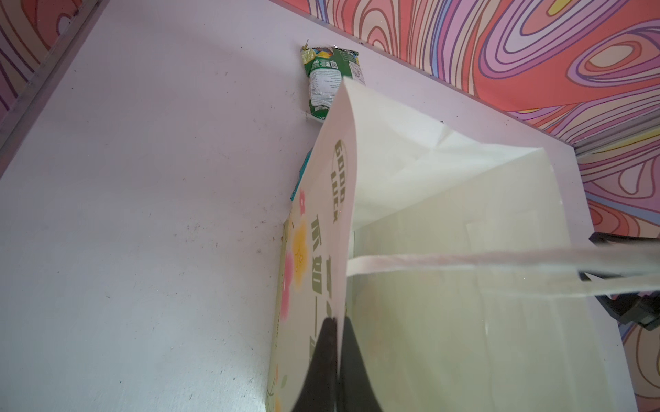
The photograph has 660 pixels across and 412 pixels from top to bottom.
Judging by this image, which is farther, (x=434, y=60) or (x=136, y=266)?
(x=434, y=60)

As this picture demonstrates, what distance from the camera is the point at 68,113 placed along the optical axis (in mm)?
278

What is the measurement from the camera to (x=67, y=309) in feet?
0.766

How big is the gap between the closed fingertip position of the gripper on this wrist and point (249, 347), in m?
0.236

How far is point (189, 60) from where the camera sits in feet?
1.143

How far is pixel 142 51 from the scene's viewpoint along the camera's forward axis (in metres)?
0.328

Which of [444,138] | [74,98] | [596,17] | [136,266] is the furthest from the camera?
[596,17]

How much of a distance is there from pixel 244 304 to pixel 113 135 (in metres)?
0.257

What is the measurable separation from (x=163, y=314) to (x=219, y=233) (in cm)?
10.0

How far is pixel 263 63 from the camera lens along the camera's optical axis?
1.285ft

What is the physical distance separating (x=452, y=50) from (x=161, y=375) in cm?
72.6

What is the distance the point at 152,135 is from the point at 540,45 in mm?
742

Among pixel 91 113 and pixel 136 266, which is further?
pixel 91 113

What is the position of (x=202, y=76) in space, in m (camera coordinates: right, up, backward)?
(-0.194, 0.179, -0.349)

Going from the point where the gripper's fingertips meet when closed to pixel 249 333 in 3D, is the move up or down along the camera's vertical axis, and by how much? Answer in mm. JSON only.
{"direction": "down", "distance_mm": 100}

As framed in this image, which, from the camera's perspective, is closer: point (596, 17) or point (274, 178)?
point (274, 178)

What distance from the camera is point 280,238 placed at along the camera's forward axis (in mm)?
324

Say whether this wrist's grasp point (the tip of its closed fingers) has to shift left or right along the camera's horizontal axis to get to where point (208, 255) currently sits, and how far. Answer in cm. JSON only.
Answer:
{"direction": "left", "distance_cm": 15.2}

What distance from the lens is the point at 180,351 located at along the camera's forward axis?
256mm

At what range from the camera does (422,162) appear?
13.2 centimetres

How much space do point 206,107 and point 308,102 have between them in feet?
0.525

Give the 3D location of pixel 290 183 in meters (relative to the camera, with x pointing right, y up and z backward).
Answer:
(-0.060, 0.027, -0.350)

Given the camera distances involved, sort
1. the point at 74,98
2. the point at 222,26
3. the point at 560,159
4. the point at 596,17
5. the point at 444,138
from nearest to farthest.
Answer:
the point at 444,138
the point at 74,98
the point at 222,26
the point at 596,17
the point at 560,159

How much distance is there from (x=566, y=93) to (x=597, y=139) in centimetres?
23.9

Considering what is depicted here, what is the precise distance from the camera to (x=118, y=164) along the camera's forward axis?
11.07 inches

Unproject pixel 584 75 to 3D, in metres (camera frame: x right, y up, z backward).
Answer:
(0.586, 0.275, -0.529)

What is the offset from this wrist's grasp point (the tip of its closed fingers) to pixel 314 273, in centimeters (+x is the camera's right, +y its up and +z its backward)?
(-0.8, 1.9, -1.5)
